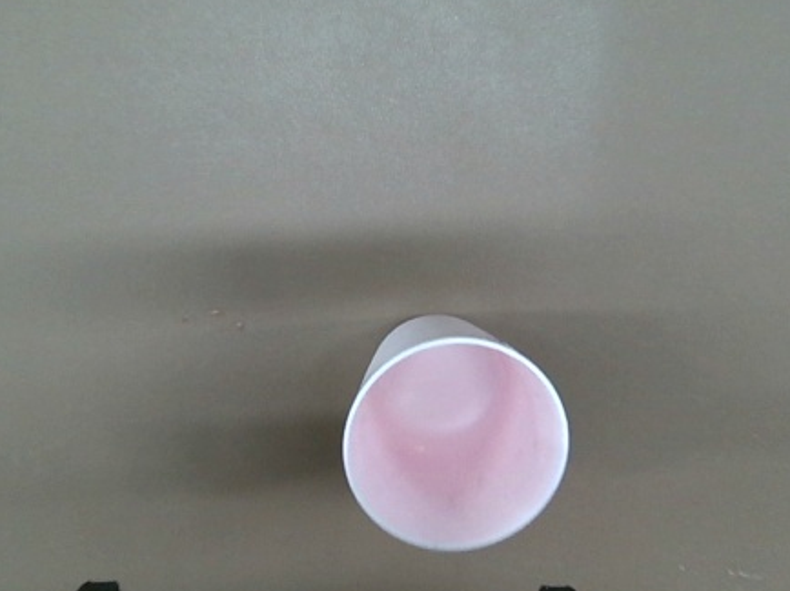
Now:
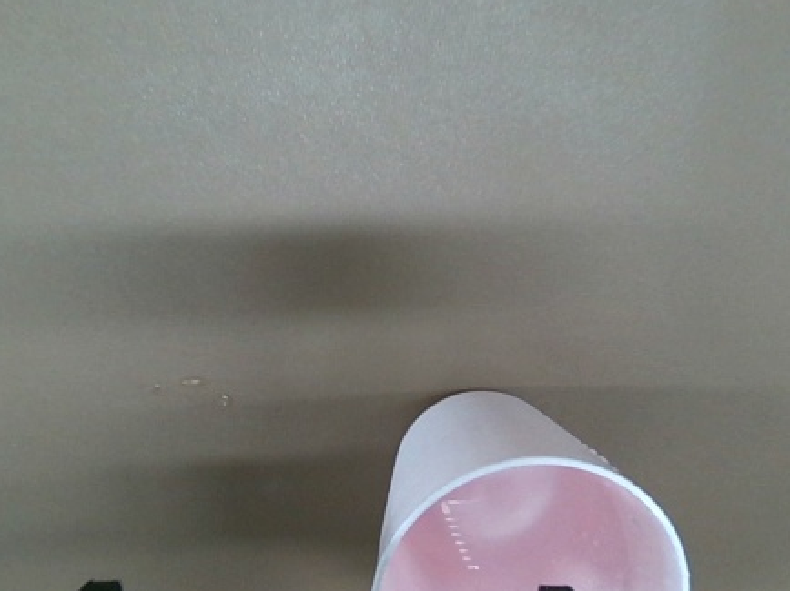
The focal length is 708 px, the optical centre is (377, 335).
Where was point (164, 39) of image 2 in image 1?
[189, 50]
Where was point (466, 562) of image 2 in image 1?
[426, 446]
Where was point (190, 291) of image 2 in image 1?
[211, 241]
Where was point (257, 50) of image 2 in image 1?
[259, 56]
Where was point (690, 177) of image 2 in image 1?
[591, 146]
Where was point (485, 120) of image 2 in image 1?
[431, 106]
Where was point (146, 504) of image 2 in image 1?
[180, 408]
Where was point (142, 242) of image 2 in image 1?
[175, 204]
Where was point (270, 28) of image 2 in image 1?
[268, 40]
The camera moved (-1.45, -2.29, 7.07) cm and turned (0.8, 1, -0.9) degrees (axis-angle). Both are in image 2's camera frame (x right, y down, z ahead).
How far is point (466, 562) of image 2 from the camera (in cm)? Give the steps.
In image 1: (426, 446)
Lens distortion: small
With the camera's turn undone = (426, 446) rotated by (-0.8, -1, 0.9) degrees = (412, 457)
Parallax in y = 457 - 562 = -105 px
Pixels from centre = 457 - 335 = 122 px
Depth = (focal length · move down - pixels from centre · move ahead) / parallax = (708 · (-2.29) - 122 · 7.07) / (-105) = (-1621.32 - 862.54) / (-105) = -2483.86 / (-105) = 23.7 cm
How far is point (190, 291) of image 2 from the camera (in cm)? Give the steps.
In image 1: (211, 241)
Lens distortion: small
With the camera's turn undone = (211, 241) rotated by (-0.8, -1, 0.9) degrees = (200, 248)
Parallax in y = 248 - 291 = -43 px
Pixels from centre = 248 - 335 = -87 px
Depth = (focal length · move down - pixels from centre · move ahead) / parallax = (708 · (-2.29) - (-87) · 7.07) / (-43) = (-1621.32 - (-615.09)) / (-43) = -1006.23 / (-43) = 23.4 cm
